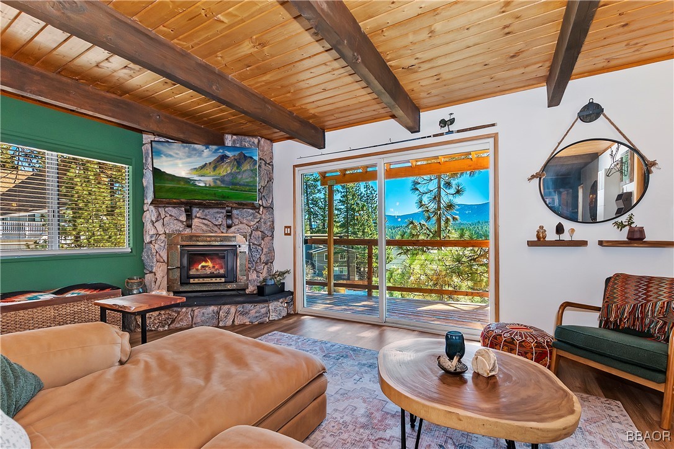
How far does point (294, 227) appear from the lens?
4.70 meters

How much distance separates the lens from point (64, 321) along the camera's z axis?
3.08m

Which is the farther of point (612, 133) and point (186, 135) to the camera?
point (186, 135)

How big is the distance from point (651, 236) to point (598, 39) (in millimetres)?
1687

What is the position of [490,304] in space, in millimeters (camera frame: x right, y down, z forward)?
(1654, 859, 3365)

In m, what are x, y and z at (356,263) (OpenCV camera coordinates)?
(0.27, 0.55, 4.34)

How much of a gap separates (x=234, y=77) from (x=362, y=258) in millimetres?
2632

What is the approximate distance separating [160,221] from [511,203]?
4205 mm

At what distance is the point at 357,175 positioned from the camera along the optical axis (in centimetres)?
432

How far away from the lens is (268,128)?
4312 millimetres

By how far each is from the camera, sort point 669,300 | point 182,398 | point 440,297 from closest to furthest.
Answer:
point 182,398, point 669,300, point 440,297

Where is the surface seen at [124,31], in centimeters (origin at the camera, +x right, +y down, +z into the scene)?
(-141, -128, 207)

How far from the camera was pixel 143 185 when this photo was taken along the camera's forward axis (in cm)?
406

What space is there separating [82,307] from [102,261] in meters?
0.65

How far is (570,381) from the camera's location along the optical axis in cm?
244

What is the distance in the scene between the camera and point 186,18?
6.90 feet

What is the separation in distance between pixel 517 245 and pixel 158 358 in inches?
128

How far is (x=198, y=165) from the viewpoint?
13.4 feet

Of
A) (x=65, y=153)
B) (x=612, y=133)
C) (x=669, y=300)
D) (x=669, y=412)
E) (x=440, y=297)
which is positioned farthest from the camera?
(x=440, y=297)

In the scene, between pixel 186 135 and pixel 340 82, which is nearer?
pixel 340 82

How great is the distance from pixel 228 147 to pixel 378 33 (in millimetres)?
2632

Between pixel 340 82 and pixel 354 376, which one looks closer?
pixel 354 376

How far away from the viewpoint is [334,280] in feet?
14.9
